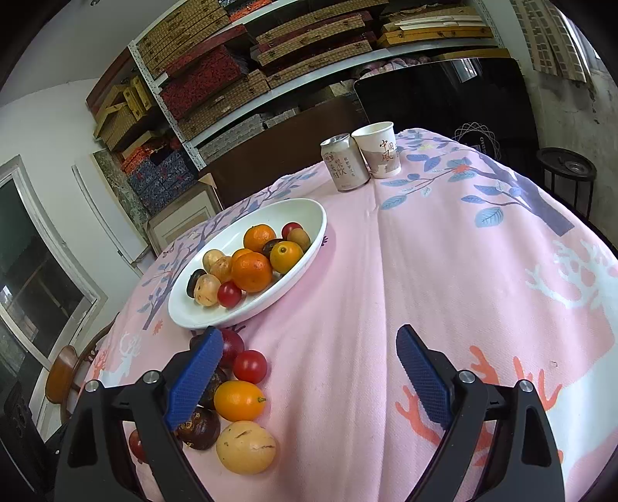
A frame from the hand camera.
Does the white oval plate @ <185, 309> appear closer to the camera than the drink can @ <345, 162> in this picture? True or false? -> True.
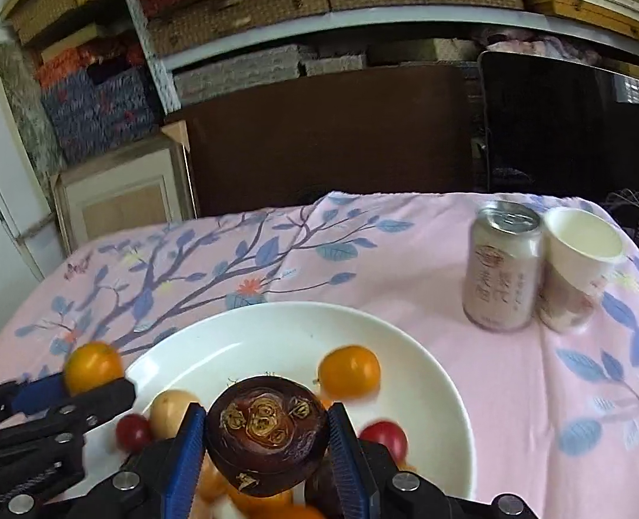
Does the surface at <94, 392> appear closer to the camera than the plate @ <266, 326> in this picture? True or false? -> True.
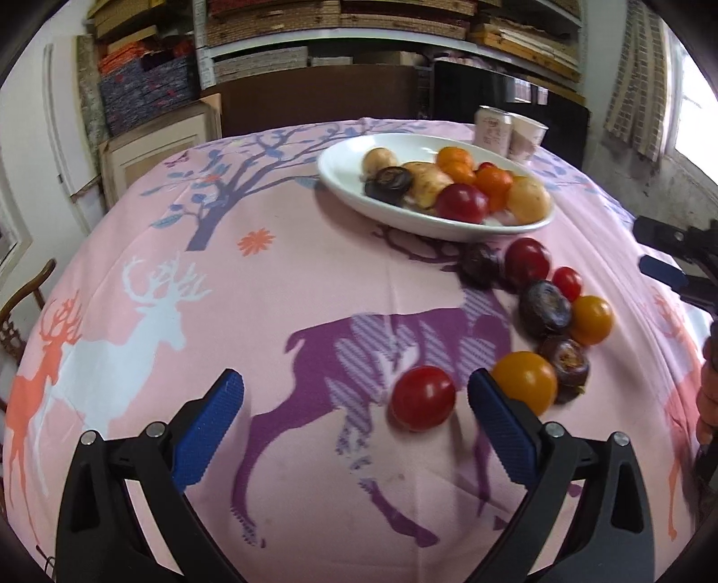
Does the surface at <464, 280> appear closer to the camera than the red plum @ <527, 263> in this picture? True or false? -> False.
